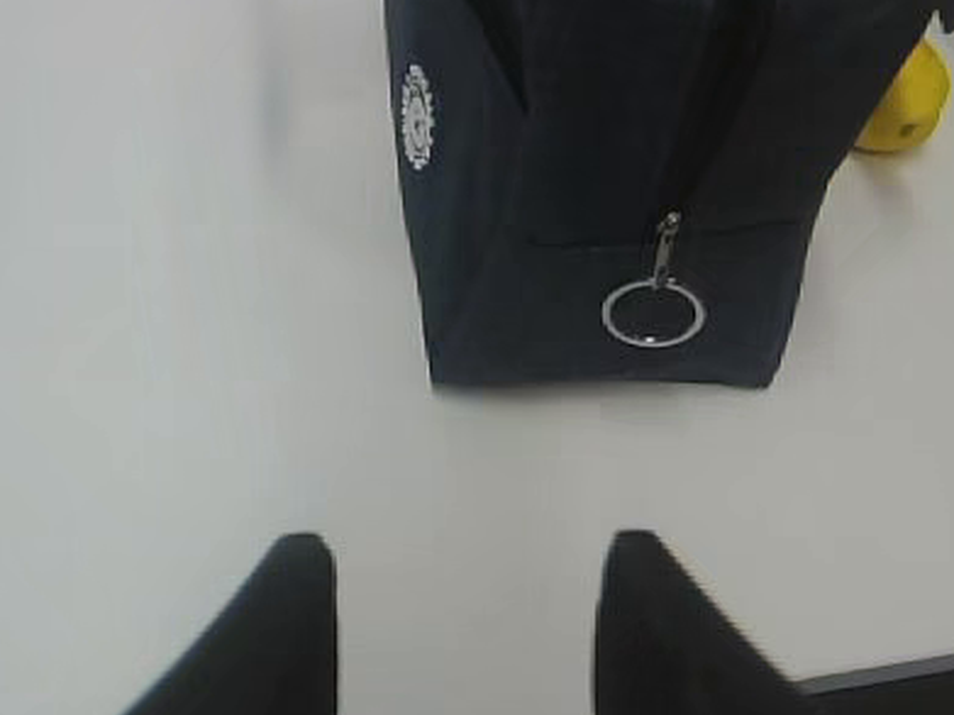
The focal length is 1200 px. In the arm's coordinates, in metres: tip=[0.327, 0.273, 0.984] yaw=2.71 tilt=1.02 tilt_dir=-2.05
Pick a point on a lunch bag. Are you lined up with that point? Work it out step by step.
Lunch bag: pixel (638, 25)
Spot straight below the gripper: below the image
Error right in the image ~ 0.051 m
Error up in the image ~ 0.188 m
Image right, in the arm's axes = (cos(yaw), sin(yaw)) = (cos(2.71), sin(2.71)) = (-0.908, 0.418)
Image up, in the arm's axes = (-sin(yaw), cos(yaw)) = (-0.418, -0.908)
Move = error right * image right + error up * image up = 0.051 * (-0.908, 0.418) + 0.188 * (-0.418, -0.908) = (-0.125, -0.149) m
Goal = tip + move = (0.327, 0.273) + (-0.125, -0.149) = (0.202, 0.124) m
Length of the move = sqrt((-0.125)**2 + (-0.149)**2) = 0.194 m
Lined up (within 0.02 m)? 0.194 >= 0.02, so no
